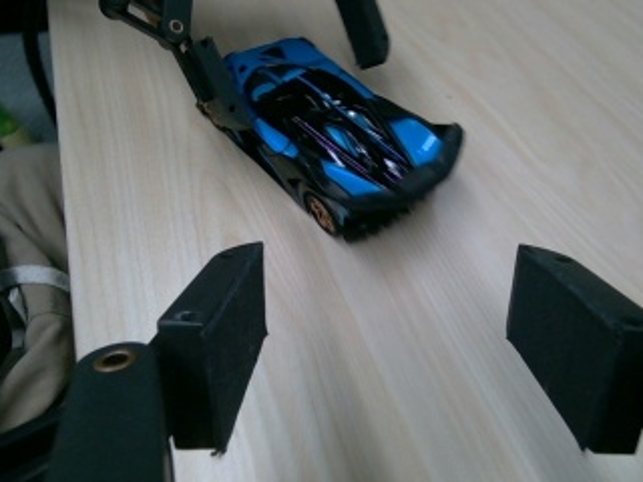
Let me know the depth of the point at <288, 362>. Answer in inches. I'd estimate 6.6 in.
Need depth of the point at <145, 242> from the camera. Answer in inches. The point at <145, 242> sits about 7.9 in away.
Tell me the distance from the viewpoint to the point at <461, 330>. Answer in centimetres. 17.2 cm from the camera.
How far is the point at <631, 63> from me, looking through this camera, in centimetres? That's 26.1 cm.
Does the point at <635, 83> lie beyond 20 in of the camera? No
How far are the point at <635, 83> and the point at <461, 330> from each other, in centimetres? Somewhere around 20.2 cm.
